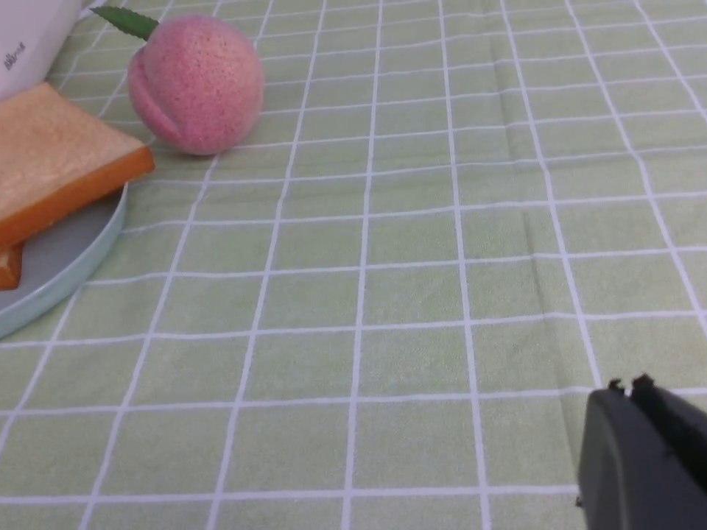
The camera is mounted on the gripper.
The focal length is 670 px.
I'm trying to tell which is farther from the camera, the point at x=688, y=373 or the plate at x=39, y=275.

plate at x=39, y=275

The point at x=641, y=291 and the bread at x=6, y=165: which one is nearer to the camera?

point at x=641, y=291

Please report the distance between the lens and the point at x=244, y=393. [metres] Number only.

0.280

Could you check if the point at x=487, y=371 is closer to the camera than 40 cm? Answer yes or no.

Yes

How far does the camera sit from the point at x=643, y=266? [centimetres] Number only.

29.8

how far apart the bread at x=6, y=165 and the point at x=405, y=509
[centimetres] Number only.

27.3

